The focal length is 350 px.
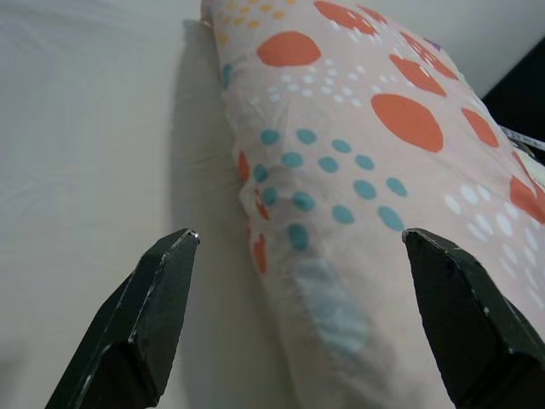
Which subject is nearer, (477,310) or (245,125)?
(477,310)

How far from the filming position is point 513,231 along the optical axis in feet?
0.78

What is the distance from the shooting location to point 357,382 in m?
0.14

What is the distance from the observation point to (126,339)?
0.211 ft

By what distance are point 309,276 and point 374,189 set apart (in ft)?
0.22

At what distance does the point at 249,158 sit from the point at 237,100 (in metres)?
0.06

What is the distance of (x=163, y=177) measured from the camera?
351 mm

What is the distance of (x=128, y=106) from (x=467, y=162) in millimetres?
360

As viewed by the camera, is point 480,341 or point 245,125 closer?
point 480,341

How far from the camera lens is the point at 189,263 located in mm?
105

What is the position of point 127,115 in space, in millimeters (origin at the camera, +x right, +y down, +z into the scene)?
(-170, -99, 394)

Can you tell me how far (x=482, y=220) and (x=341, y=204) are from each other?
0.350 ft

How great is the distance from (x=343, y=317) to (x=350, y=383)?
0.03 meters

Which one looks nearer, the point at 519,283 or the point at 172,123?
the point at 519,283

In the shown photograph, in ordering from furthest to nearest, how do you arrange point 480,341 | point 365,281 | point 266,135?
point 266,135 → point 365,281 → point 480,341

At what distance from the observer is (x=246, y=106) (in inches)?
10.39

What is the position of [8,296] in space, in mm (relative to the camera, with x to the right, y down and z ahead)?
(-176, 62, 226)

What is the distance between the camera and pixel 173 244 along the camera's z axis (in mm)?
93

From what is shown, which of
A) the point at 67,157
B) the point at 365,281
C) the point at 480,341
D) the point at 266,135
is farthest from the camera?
the point at 67,157

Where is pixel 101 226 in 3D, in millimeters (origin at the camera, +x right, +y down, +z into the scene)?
(-145, 20, 286)

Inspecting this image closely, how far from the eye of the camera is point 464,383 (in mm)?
75

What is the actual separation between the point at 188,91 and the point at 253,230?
1.040 ft

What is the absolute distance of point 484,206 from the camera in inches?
9.51
